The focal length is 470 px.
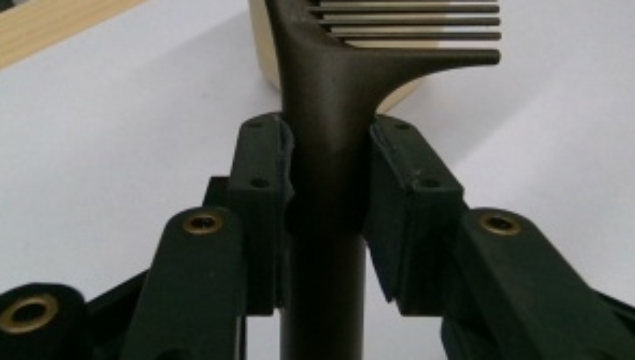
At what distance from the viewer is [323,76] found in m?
0.094

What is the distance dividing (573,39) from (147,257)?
0.284 metres

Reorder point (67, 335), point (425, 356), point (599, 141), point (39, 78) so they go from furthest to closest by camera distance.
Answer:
point (39, 78) → point (599, 141) → point (425, 356) → point (67, 335)

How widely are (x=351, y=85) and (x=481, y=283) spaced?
0.046m

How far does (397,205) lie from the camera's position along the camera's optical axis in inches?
3.23

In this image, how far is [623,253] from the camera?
21.8cm

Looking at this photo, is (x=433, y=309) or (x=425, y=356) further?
(x=425, y=356)

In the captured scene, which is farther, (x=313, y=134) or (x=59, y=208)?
(x=59, y=208)

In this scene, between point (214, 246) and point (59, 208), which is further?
point (59, 208)

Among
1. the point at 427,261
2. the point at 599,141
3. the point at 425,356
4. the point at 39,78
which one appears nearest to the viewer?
the point at 427,261

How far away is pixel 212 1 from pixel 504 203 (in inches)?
9.25

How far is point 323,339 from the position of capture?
104mm

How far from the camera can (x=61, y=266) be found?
0.693ft

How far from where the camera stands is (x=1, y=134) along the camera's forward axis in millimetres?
254

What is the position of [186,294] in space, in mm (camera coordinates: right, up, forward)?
(-16, -14, 58)

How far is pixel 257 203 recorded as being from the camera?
7.6cm

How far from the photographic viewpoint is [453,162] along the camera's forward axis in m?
0.246

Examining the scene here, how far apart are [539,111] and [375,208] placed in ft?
0.687

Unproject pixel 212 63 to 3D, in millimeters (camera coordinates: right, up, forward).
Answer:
(-66, 73, 287)

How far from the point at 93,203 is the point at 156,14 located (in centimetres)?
15.4

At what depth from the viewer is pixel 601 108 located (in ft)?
0.875

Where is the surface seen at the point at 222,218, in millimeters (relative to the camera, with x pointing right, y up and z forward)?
(-15, -6, 73)
